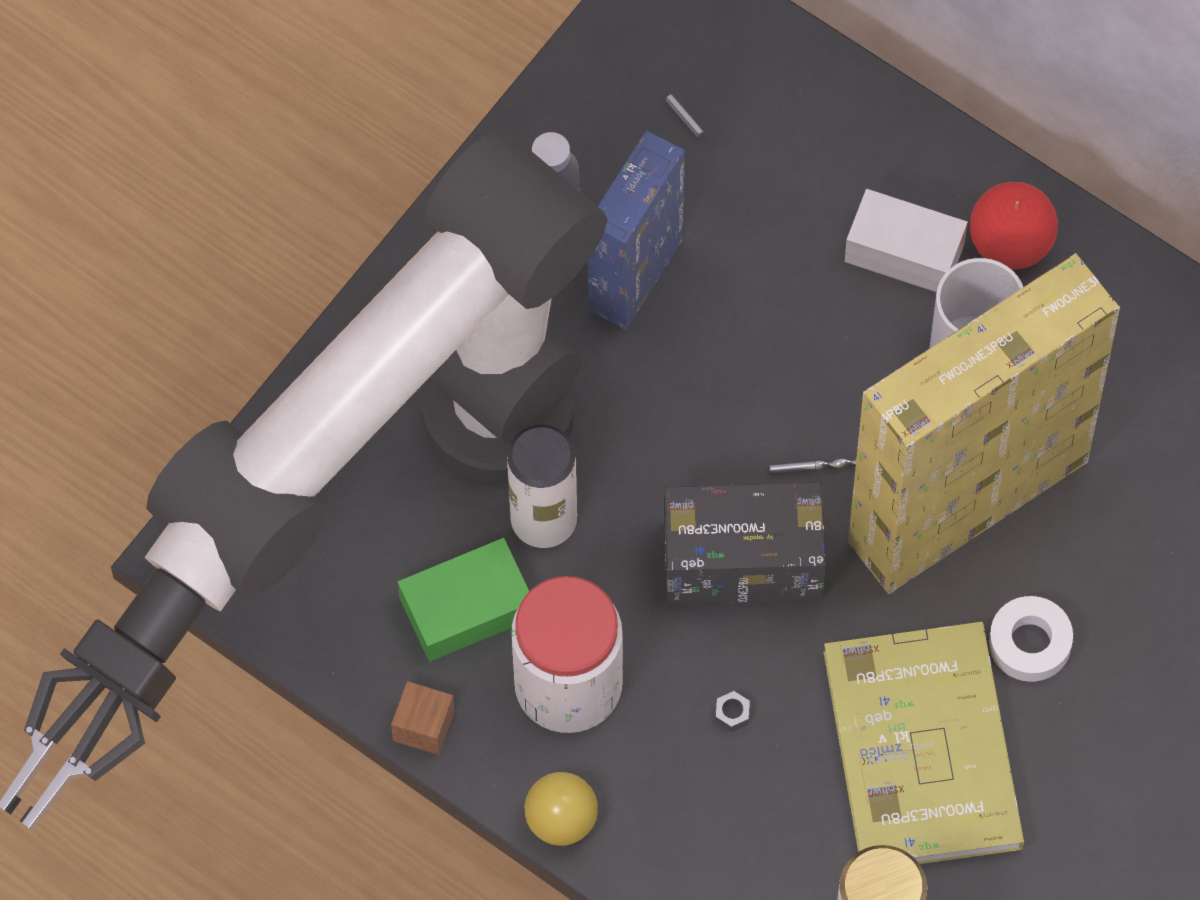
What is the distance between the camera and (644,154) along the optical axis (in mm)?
4072

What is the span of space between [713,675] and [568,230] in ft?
1.435

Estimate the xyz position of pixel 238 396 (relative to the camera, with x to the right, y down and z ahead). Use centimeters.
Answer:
(-34.6, -5.1, 494.9)

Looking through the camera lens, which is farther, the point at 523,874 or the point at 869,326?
the point at 523,874

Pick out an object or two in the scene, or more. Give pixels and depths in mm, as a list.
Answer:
- can (542, 486): 4001 mm
- box (637, 229): 4057 mm

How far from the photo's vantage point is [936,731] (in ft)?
13.250

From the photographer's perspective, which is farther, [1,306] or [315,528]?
[1,306]

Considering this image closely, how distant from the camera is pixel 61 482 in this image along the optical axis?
16.125 feet

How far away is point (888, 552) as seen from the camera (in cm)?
403.4

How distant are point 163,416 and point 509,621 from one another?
942mm

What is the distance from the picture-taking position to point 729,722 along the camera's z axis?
4048 mm

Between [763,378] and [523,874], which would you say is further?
[523,874]

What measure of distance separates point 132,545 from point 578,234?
1.665 feet

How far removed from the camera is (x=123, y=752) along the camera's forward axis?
3898mm

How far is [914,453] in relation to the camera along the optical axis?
3852 millimetres

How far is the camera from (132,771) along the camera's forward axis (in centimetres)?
480.1

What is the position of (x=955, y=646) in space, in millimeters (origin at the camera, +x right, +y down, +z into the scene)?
(279, 154, 4066)

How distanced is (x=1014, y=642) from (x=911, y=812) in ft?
0.565
